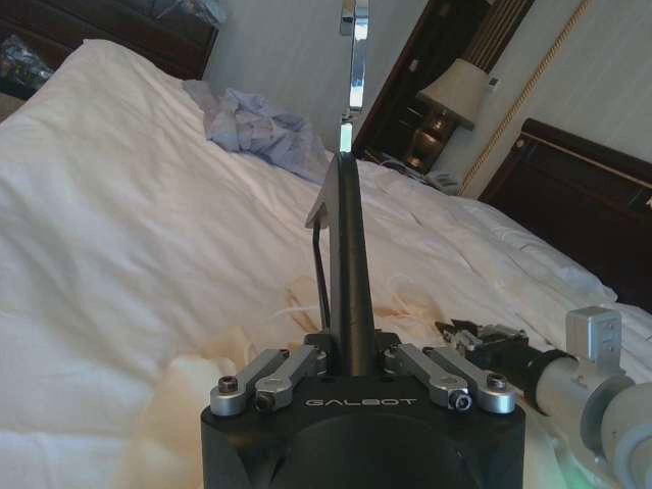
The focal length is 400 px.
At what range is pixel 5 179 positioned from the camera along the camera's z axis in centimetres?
43.5

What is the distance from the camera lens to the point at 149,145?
0.72 meters

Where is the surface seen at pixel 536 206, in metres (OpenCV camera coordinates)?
(1.125, -0.202, 2.137)

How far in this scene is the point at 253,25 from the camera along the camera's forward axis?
3.15m

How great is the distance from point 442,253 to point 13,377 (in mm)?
963

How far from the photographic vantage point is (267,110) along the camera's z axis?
1.16 metres

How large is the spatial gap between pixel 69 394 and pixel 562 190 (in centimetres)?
227.6

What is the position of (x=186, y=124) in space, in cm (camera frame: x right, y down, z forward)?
(-34.0, -29.3, 98.1)

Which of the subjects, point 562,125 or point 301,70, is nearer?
point 562,125

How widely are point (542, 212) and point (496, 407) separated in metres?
2.27

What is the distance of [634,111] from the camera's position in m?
1.89

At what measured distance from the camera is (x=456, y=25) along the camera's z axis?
3.49m

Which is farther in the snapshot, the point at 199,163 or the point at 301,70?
the point at 301,70

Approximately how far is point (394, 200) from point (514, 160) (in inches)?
48.82

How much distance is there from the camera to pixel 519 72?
2501mm

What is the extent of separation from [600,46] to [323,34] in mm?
2058

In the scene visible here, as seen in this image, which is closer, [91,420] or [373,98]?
[91,420]

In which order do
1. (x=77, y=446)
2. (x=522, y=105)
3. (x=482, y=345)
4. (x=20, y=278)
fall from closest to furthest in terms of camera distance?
(x=77, y=446) → (x=20, y=278) → (x=482, y=345) → (x=522, y=105)

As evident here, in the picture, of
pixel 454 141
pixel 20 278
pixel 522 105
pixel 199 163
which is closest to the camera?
pixel 20 278

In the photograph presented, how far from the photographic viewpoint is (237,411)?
0.13m

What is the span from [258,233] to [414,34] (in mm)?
3552

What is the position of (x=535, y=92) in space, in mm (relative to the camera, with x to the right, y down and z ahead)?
(1242, -903, 2374)

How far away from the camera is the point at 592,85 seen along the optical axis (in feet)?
6.87
